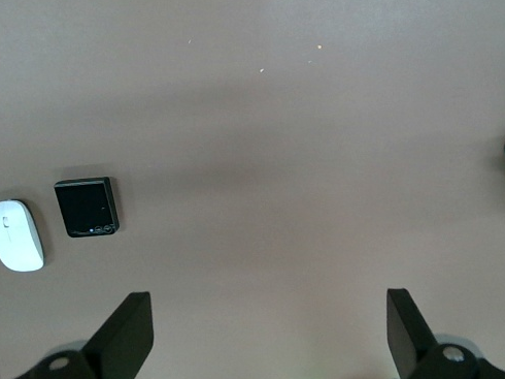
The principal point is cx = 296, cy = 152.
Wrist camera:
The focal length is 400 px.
Prompt: Identify the phone and give its position relative to the camera as x, y, z in mm, using the axes x right, y down, z forward.
Response: -290, 76, 551

Prompt: What would the coordinates of the mouse be in the camera's reference frame (x right, y down, z forward), in mm?
Response: -392, 115, 552

